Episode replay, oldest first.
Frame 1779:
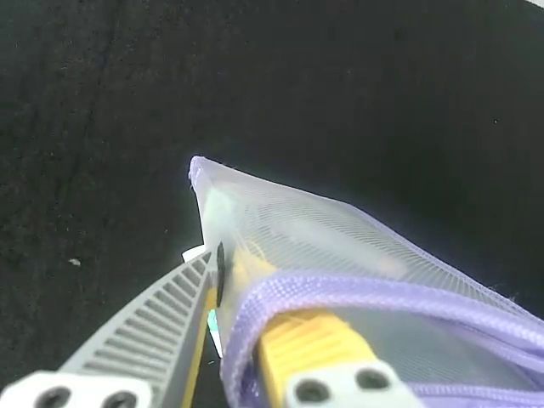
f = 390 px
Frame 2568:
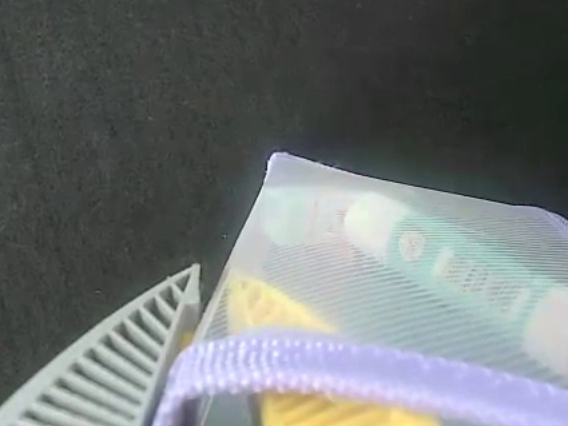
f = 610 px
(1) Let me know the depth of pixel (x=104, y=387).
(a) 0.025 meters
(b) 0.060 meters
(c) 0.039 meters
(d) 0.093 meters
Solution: (d) 0.093 meters
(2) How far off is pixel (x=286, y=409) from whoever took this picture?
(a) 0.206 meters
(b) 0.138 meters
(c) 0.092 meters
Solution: (c) 0.092 meters
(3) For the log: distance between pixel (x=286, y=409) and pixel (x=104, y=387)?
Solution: 0.028 meters.
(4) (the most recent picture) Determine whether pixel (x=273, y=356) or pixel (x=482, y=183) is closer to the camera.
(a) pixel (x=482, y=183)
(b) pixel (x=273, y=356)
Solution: (b) pixel (x=273, y=356)
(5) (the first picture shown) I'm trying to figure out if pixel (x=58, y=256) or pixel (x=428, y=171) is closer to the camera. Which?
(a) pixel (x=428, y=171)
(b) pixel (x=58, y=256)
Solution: (b) pixel (x=58, y=256)
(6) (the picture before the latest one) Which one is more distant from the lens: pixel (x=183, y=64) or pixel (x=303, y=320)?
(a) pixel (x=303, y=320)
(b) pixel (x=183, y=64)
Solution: (b) pixel (x=183, y=64)
